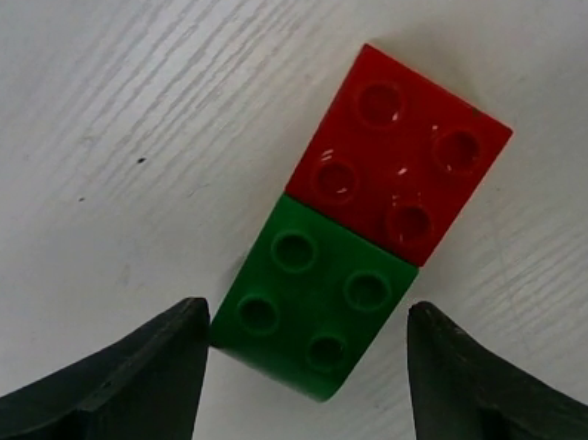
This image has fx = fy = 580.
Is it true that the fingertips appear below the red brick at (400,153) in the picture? yes
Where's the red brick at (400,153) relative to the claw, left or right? right
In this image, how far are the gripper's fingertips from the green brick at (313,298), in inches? 1.3 in
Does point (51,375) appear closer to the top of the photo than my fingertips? no
